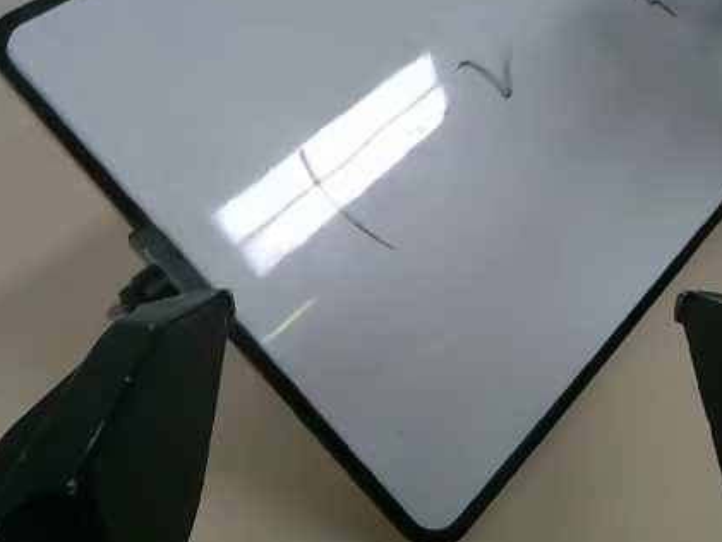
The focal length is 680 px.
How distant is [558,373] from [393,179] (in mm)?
81

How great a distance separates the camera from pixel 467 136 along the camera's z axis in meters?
0.222

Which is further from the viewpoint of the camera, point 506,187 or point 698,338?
point 506,187

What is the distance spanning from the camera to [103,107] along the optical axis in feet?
0.635

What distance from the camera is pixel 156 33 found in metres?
0.204

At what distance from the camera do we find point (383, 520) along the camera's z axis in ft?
0.683

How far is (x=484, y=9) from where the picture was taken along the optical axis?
0.771ft

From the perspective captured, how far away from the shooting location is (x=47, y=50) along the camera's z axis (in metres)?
0.194

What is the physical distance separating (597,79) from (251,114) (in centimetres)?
12.7

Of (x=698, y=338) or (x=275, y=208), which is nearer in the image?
(x=698, y=338)

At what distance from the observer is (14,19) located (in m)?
0.196

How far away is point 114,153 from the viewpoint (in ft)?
0.628

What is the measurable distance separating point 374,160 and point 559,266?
70 millimetres

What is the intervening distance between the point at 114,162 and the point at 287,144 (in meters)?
0.049

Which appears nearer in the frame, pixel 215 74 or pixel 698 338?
pixel 698 338

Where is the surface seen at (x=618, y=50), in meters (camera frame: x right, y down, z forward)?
(0.097, -0.083, 0.247)

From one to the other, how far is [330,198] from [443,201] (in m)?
0.037

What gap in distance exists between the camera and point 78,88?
19.3 centimetres

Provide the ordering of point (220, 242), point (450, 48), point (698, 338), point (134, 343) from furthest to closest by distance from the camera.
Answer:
1. point (450, 48)
2. point (220, 242)
3. point (698, 338)
4. point (134, 343)

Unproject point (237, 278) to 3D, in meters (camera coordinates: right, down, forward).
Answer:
(-0.034, 0.002, 0.191)

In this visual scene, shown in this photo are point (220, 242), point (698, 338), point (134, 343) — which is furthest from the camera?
point (220, 242)

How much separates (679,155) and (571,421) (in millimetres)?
109

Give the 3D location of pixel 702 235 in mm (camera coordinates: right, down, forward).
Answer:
(125, -13, 239)
